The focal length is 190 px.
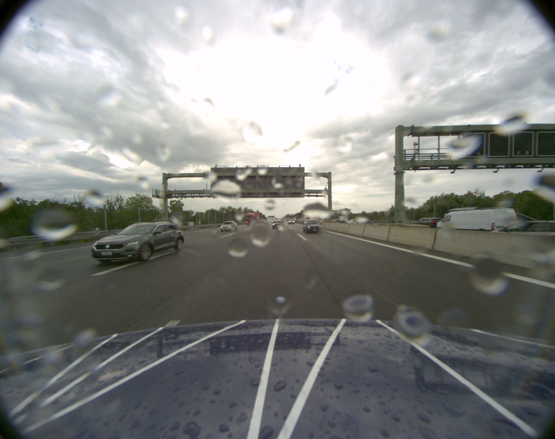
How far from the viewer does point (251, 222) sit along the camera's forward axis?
208ft

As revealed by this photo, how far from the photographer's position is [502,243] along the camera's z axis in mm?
5845

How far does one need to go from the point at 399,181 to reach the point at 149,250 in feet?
53.5

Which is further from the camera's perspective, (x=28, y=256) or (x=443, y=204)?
(x=443, y=204)

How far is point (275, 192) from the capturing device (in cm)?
3449

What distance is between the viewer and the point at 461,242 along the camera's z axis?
7.17 metres

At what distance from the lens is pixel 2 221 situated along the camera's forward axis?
1303 inches

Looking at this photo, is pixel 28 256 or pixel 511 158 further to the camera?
pixel 511 158

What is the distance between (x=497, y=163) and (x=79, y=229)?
66373mm

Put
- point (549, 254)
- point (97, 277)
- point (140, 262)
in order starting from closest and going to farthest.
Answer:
point (549, 254)
point (97, 277)
point (140, 262)

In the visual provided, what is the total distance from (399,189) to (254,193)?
24.7m

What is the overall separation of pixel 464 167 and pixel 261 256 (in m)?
16.8

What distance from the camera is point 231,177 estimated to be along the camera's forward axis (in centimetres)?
3526

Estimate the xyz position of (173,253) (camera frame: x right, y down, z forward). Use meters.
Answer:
(-5.45, 1.63, 10.06)

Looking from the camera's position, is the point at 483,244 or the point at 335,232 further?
the point at 335,232

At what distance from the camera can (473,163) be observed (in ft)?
47.3

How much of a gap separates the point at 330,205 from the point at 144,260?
101 ft

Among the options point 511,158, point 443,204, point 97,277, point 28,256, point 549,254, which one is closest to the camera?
point 549,254

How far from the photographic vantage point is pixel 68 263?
330 inches

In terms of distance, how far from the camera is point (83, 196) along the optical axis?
4502 cm

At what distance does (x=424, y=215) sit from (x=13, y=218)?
103061 mm

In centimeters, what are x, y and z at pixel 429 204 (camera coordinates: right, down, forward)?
(5917, -686, 7651)

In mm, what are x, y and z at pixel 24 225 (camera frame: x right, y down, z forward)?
(-53405, 889, 40920)
